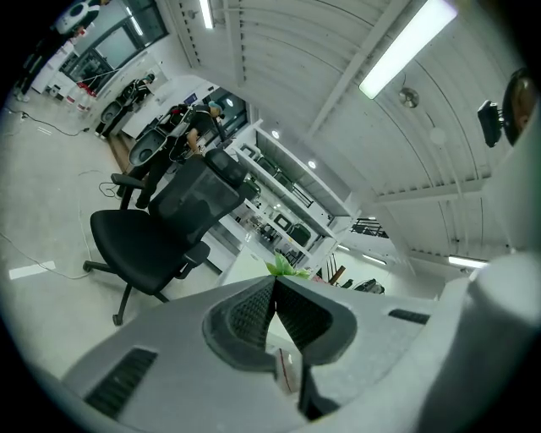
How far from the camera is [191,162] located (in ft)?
2.560

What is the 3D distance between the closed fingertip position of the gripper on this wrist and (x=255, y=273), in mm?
508

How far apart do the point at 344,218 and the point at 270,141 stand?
5.659 ft

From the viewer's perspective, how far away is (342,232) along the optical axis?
5.455 feet

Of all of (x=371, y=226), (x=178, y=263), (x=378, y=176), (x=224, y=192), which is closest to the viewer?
(x=178, y=263)

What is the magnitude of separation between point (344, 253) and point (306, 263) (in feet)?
15.675

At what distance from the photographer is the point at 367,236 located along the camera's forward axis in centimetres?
398.1

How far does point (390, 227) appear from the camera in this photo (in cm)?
231.5

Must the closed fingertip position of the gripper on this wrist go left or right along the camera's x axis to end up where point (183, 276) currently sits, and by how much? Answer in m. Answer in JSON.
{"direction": "left", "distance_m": 0.493}

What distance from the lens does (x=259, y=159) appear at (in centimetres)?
163.3

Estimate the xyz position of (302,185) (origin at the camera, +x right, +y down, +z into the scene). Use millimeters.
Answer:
(512, -483, 2130)

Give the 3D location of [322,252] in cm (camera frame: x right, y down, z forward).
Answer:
(83.7, 64.9, 200.4)

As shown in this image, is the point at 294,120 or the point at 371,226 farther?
the point at 371,226

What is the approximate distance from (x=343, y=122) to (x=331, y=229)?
175.3cm

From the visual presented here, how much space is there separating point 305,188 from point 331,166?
2.288 ft

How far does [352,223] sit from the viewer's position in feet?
5.362

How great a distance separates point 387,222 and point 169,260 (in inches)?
141.41

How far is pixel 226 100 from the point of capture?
424.1cm

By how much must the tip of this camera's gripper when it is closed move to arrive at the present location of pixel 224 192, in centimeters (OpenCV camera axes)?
(-33.2, -19.8, 71.7)

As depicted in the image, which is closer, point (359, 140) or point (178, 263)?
point (178, 263)

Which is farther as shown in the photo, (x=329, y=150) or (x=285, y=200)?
(x=329, y=150)

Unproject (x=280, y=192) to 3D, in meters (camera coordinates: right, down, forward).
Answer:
(0.107, -0.291, 1.717)

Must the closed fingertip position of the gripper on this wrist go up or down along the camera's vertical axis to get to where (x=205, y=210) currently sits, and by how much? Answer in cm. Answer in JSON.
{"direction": "up", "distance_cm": 7.7}

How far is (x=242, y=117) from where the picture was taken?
582.8 centimetres

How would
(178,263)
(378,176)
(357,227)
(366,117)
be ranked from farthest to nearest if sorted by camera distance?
(357,227)
(378,176)
(366,117)
(178,263)

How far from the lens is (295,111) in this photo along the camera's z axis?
1999mm

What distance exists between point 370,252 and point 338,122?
5.140 m
